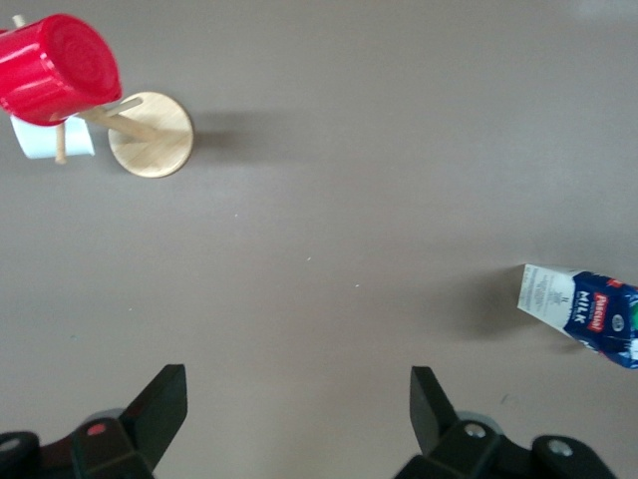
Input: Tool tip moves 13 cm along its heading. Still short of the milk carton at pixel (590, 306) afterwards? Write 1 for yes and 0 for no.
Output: 1
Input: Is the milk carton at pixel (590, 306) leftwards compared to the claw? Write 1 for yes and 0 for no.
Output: 0
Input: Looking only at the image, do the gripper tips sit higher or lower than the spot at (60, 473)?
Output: higher
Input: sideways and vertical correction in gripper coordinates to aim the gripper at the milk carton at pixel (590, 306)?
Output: 33.0 cm right / 3.9 cm down
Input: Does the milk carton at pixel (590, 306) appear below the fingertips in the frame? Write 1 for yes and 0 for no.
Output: 0
